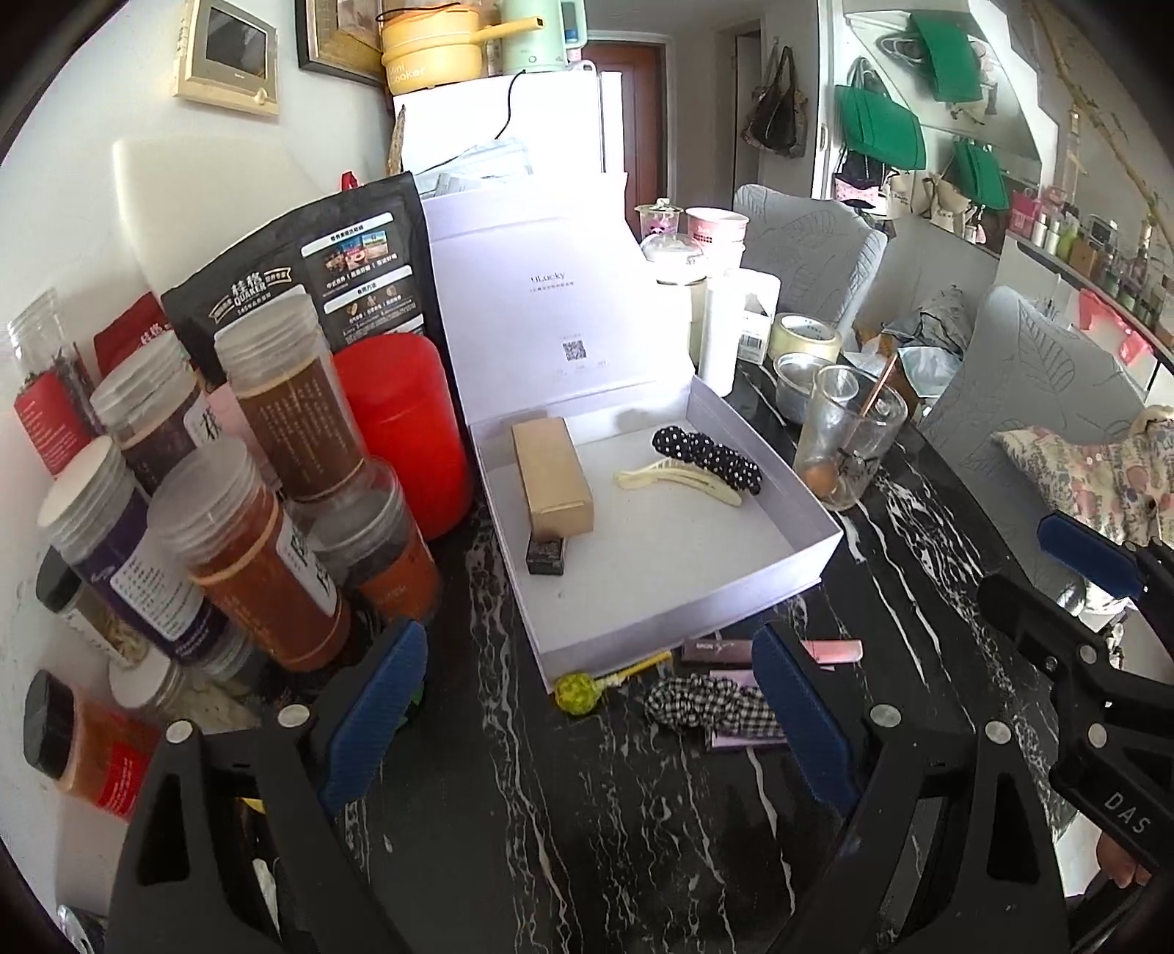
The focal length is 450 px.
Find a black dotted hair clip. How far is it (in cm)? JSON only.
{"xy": [739, 472], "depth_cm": 34.8}
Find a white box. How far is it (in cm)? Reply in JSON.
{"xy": [544, 282], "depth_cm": 41.3}
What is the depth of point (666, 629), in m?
0.27
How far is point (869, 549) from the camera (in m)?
0.34
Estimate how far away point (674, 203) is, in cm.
314.0
